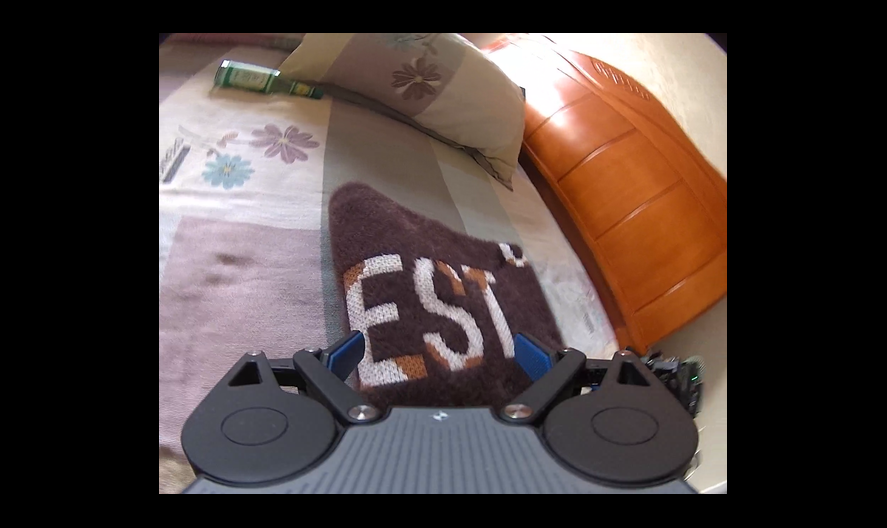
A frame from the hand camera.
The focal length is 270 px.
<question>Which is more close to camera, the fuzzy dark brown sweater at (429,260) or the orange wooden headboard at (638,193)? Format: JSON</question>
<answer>{"estimate": "fuzzy dark brown sweater"}</answer>
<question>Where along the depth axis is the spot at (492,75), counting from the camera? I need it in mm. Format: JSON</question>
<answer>{"estimate_mm": 552}</answer>
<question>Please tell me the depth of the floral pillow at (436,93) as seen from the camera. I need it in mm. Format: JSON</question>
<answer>{"estimate_mm": 506}</answer>
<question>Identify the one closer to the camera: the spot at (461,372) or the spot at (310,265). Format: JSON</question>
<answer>{"estimate": "spot at (461,372)"}</answer>
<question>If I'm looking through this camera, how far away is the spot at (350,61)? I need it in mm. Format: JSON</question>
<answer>{"estimate_mm": 395}</answer>
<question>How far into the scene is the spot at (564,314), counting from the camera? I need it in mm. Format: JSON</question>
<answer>{"estimate_mm": 512}</answer>
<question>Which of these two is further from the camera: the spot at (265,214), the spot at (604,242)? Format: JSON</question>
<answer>{"estimate": "spot at (604,242)"}</answer>
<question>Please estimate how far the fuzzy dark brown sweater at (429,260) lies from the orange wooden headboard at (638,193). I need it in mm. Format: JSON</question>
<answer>{"estimate_mm": 808}</answer>
